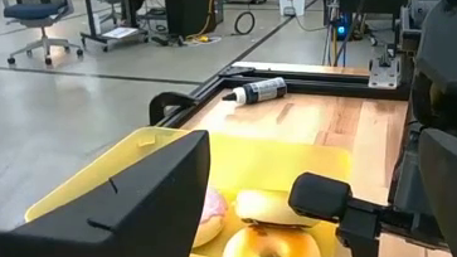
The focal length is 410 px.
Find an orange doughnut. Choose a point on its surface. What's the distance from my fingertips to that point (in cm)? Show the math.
Where the fingertips would meet: pixel (318, 144), depth ≈ 11.0 cm
Orange doughnut: pixel (281, 250), depth ≈ 34.3 cm
Ahead = object depth - fingertip depth = 34.3 - 11.0 = 23.3 cm
Right of the fingertips ≈ -1.0 cm
Down from the fingertips ≈ 13.0 cm
Straight-line distance = √(ahead² + right² + down²) = √(23.3² + (-1.0)² + 13.0²) = 26.7 cm
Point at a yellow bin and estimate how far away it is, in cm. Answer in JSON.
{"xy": [253, 164], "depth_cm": 46.7}
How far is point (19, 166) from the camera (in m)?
2.186
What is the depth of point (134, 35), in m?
4.733
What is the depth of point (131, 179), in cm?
7.5
